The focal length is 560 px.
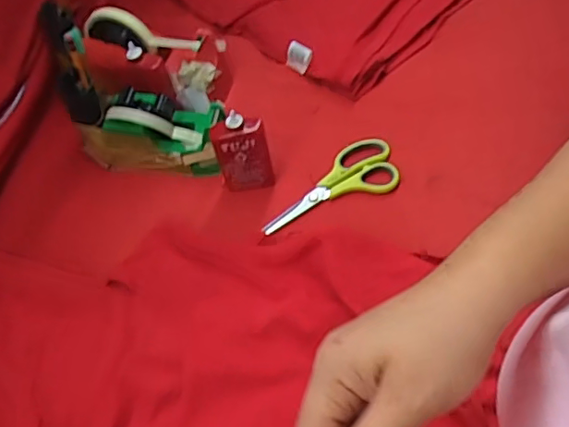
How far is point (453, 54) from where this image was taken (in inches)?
28.72

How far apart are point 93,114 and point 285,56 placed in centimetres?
26.4

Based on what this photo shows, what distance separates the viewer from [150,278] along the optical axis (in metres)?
0.58

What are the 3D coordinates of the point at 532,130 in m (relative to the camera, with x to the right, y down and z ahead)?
(0.290, -0.097, 0.653)

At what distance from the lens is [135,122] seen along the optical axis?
0.61 metres

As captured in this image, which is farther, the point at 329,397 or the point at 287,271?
the point at 287,271

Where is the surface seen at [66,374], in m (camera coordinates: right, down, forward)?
(-0.211, 0.156, 0.540)

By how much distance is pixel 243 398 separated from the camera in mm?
517

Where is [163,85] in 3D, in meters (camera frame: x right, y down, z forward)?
(-0.144, -0.152, 0.663)

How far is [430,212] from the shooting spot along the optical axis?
62.6cm

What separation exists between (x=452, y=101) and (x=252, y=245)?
0.32 metres

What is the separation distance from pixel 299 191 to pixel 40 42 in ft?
1.20

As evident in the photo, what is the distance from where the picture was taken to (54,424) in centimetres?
51.6

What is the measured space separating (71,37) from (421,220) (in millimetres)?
413

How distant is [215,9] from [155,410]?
56.3cm

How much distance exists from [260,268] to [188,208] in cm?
16.2

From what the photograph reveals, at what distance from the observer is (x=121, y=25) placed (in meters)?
0.66

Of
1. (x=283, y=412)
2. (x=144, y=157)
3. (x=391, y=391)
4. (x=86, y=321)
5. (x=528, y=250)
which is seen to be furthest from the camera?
(x=144, y=157)

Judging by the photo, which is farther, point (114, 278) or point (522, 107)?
point (522, 107)

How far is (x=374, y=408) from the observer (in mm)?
266

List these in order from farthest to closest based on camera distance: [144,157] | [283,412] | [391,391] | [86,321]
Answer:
[144,157] → [86,321] → [283,412] → [391,391]

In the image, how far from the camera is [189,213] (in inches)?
27.20

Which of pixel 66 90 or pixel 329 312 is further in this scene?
pixel 66 90
